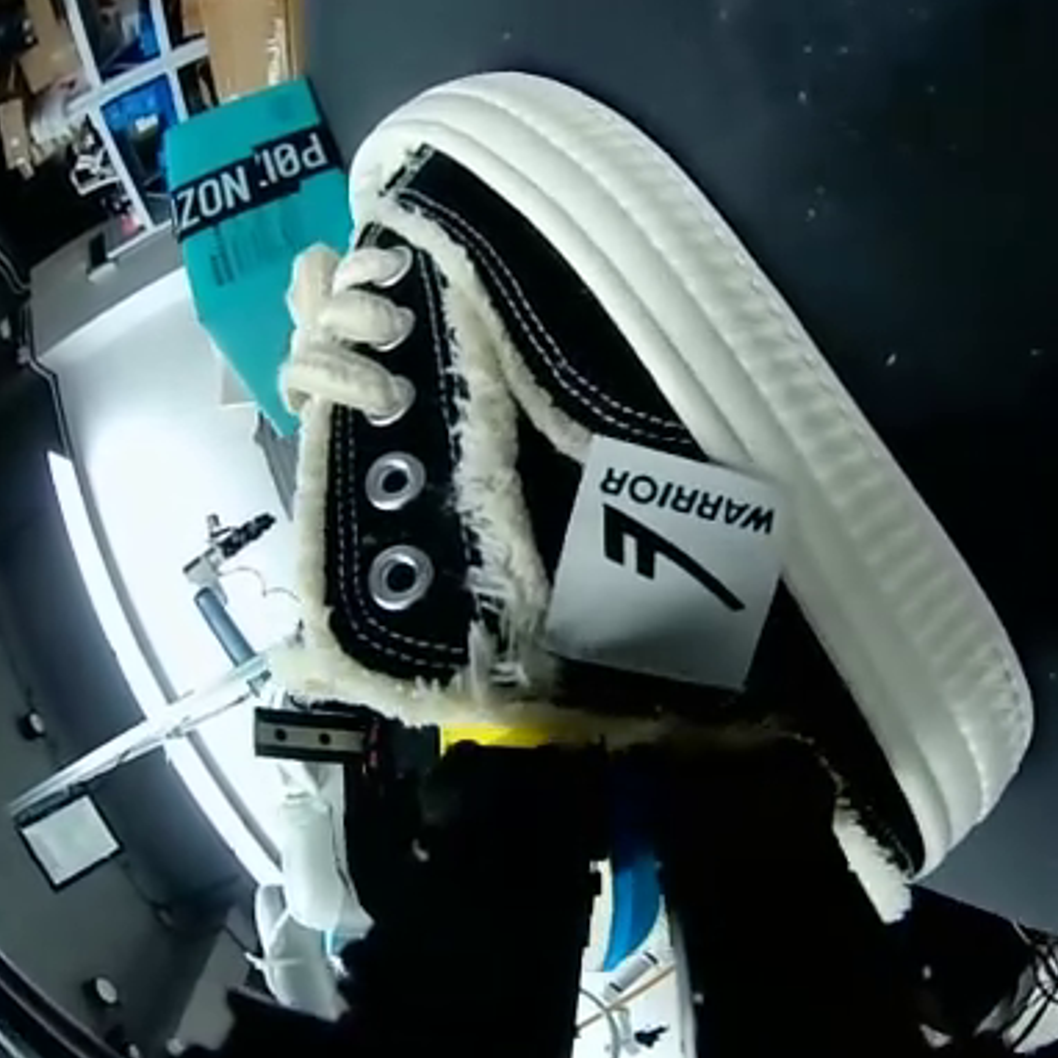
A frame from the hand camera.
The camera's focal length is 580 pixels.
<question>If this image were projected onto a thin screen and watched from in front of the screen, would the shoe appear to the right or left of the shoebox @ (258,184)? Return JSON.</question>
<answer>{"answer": "right"}</answer>
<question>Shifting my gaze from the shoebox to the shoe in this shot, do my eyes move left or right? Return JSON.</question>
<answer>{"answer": "right"}</answer>
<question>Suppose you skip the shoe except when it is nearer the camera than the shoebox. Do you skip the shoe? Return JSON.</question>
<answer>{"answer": "no"}</answer>
